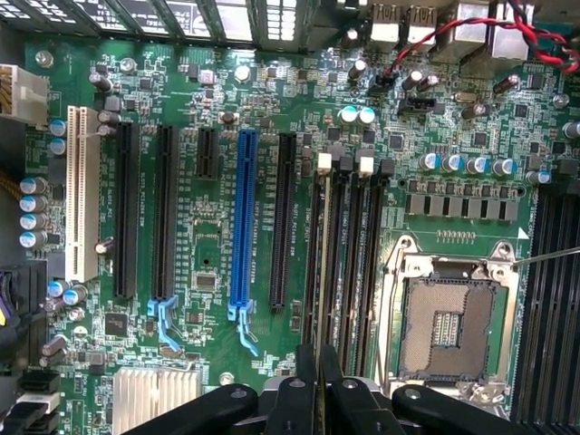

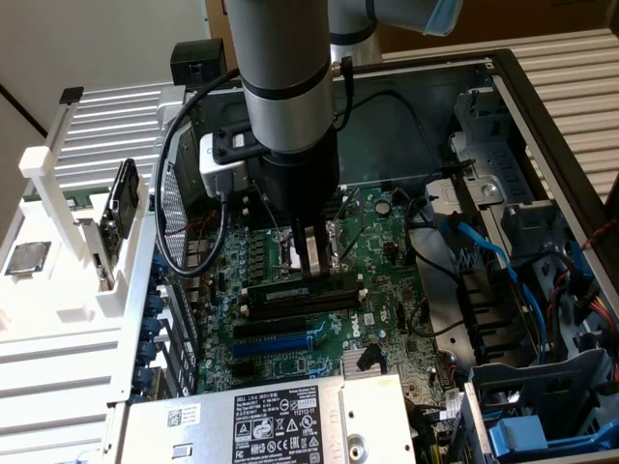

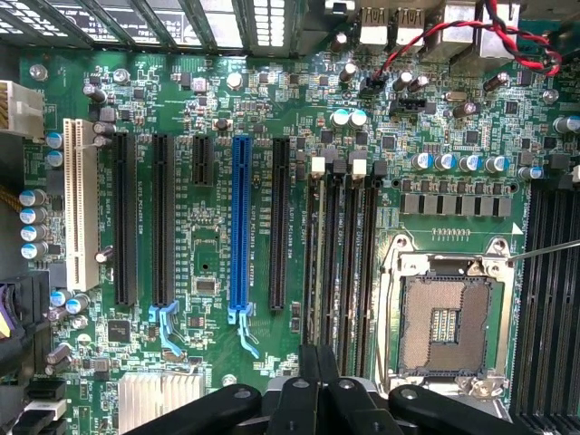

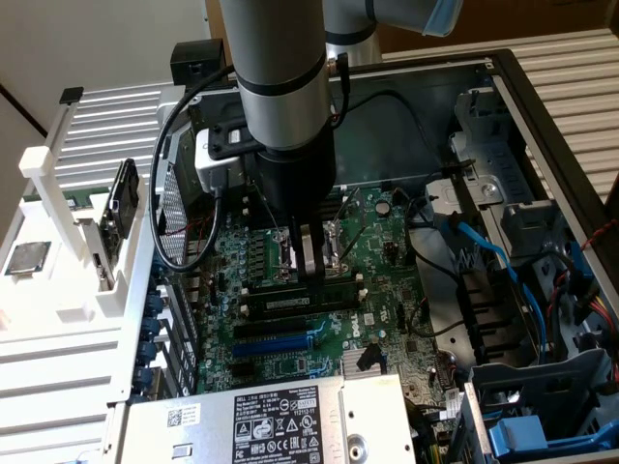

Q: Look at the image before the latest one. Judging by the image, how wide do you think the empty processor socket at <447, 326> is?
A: roughly 2 in
